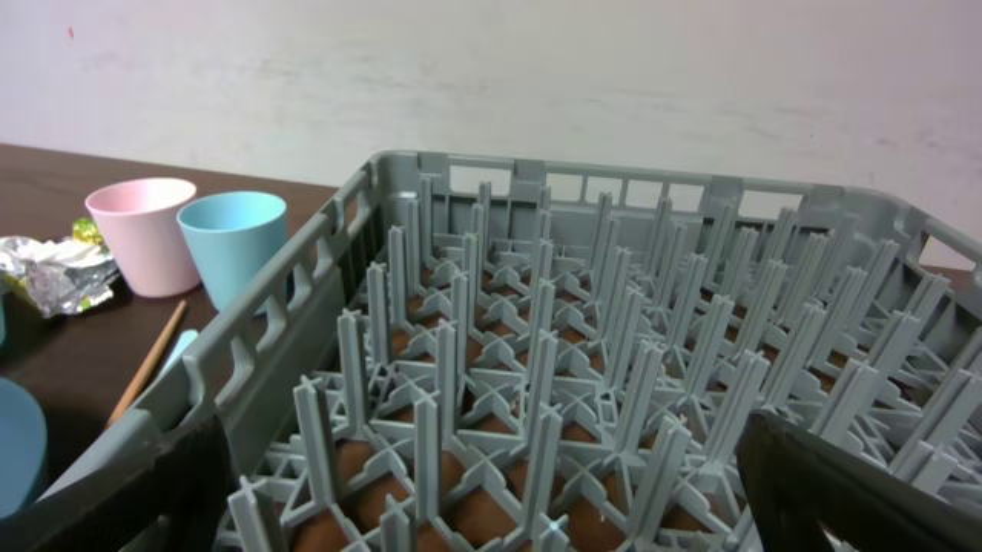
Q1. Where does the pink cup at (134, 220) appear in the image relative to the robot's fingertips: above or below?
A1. Above.

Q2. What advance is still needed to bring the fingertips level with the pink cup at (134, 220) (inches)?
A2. 10.9 in.

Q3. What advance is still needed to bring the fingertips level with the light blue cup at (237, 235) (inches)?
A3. 10.3 in.

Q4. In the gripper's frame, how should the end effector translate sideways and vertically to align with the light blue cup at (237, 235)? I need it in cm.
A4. 18.0 cm to the left and 5.1 cm down.

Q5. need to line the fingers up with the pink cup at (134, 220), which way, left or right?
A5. Left.

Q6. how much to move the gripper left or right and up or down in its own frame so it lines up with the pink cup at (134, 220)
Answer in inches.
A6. 10.4 in to the left and 1.8 in down.

